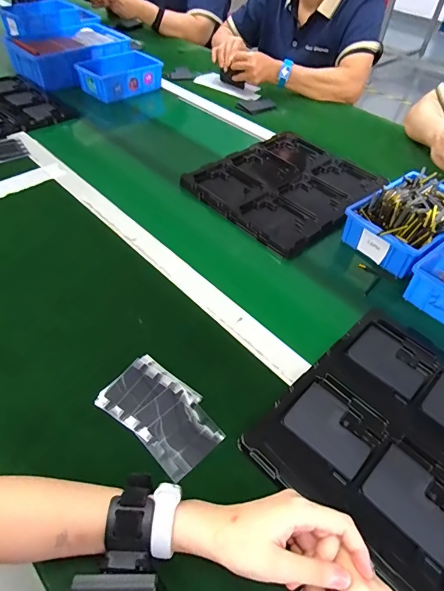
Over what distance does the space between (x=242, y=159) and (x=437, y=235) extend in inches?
16.33

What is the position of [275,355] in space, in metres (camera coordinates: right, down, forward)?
(0.069, 0.078, 0.491)

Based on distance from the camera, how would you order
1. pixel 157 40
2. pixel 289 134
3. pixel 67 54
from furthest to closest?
pixel 157 40
pixel 67 54
pixel 289 134

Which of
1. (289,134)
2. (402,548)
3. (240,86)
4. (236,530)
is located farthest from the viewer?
(240,86)

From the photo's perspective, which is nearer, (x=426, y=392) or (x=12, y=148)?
(x=426, y=392)

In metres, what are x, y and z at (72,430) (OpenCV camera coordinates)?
(-0.166, 0.151, 0.423)

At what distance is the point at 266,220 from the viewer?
0.675m

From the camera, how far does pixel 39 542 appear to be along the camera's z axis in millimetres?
309

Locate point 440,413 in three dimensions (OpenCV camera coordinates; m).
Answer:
(0.255, 0.138, 0.442)

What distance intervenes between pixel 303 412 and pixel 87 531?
244 mm

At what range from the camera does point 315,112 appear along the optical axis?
3.543 feet

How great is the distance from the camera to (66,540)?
12.17 inches

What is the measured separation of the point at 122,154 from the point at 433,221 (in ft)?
2.314

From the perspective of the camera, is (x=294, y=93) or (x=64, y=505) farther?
(x=294, y=93)

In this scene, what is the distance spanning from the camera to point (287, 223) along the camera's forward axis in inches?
26.28

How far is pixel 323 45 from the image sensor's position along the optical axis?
3.613 ft

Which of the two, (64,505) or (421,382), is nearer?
(64,505)

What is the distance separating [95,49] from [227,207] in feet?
2.303

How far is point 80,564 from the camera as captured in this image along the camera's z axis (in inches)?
12.41

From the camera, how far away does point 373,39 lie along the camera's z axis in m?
1.033

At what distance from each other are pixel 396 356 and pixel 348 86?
33.65 inches

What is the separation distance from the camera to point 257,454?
395 mm

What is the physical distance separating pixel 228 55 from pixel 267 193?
0.593 m
